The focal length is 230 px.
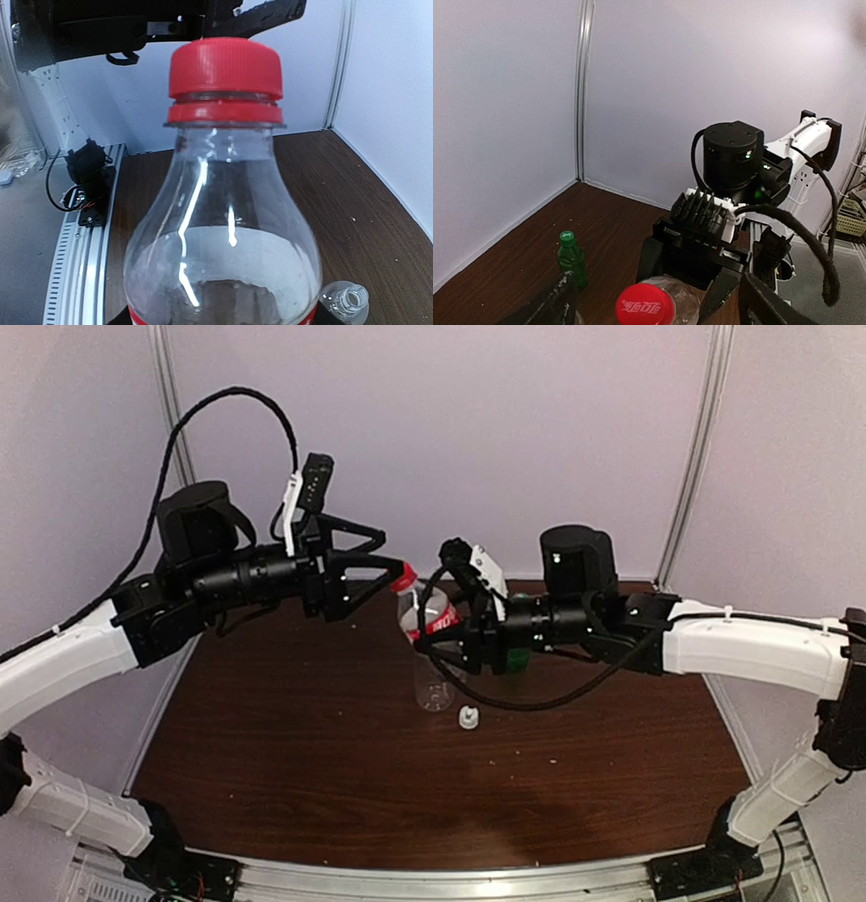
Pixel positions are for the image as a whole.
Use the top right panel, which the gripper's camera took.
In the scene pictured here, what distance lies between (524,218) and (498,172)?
189mm

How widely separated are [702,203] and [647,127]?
666 mm

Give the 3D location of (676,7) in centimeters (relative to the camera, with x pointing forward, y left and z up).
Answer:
(59.3, -6.8, 50.9)

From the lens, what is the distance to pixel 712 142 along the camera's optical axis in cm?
21.2

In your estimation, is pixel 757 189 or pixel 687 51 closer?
pixel 757 189

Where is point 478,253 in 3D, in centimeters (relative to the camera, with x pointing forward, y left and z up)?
(48.1, 50.2, -23.9)

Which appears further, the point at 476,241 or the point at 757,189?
the point at 476,241

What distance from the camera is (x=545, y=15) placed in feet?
1.745

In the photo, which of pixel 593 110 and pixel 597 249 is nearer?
pixel 597 249

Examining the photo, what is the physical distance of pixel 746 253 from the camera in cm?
18.5

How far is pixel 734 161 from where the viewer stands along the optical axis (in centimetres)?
20.9

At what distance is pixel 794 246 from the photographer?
2.197ft

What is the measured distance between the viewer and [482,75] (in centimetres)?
41.8

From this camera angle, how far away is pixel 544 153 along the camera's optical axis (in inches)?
28.56

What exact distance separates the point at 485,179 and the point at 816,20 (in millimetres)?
1054

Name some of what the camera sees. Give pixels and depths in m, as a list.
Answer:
- green bottle (572, 259): 0.424 m

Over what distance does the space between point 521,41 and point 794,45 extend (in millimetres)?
782

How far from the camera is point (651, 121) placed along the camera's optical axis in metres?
0.770
